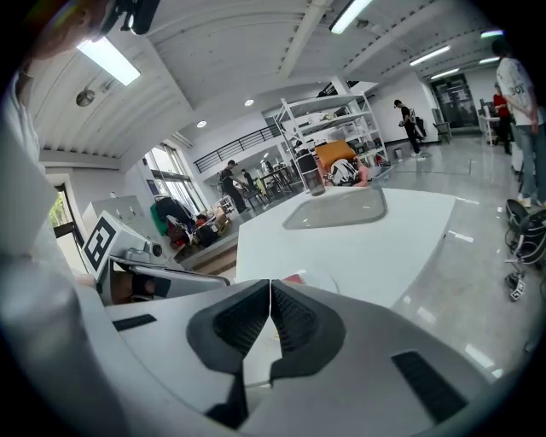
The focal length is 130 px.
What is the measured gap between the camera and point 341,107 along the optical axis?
2428mm

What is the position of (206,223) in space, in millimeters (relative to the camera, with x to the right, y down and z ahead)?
(-1458, 150, 2695)

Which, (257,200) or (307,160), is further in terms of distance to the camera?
(257,200)

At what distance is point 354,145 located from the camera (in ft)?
7.345

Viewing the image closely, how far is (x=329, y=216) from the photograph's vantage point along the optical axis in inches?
16.30

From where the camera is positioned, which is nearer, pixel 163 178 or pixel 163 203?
pixel 163 203

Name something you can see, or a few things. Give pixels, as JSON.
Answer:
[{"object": "meat", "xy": [293, 279]}]

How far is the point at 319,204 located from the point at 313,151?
68.30 inches

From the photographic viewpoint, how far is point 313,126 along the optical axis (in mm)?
1789

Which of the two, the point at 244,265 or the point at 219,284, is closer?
the point at 219,284

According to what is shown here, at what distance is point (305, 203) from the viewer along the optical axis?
2.103ft

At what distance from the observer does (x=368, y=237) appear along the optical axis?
0.249 meters

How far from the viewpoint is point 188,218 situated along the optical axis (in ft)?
9.786

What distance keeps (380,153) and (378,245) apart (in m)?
3.528

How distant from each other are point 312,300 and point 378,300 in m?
0.155

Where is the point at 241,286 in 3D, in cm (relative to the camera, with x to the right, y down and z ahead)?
(-2.5, 5.6, 9.5)

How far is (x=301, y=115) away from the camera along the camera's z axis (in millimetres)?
2152

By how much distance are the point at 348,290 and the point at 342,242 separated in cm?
12.9
